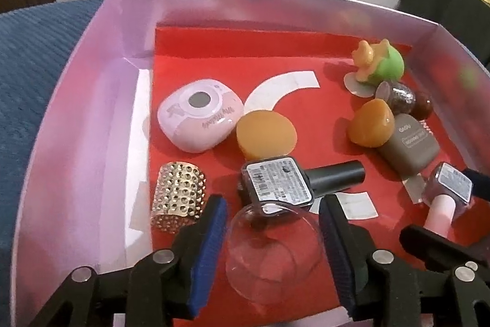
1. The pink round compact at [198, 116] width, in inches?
1.9 inches.
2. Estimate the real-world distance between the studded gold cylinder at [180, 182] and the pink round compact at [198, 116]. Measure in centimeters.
4.2 centimeters.
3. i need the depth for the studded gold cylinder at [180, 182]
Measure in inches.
5.3 inches.
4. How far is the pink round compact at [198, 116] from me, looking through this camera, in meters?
0.158 meters.
